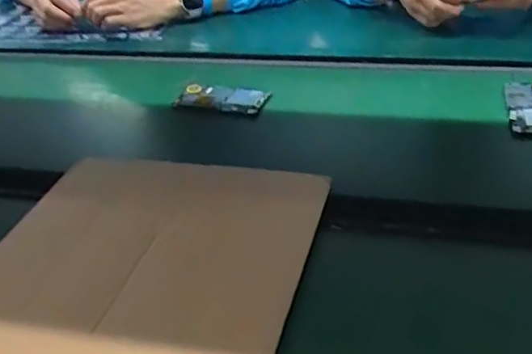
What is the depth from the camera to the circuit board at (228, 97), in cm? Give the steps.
Edges: (181, 93), (265, 103)
True span across the view ≈ 11.2 cm
Span in pixels = √((265 − 181)² + (103 − 93)²) = 85 px
Focal length ≈ 560 px
Depth = focal length × true span / span in pixels = 560 × 11.2 / 85 = 73.8 cm
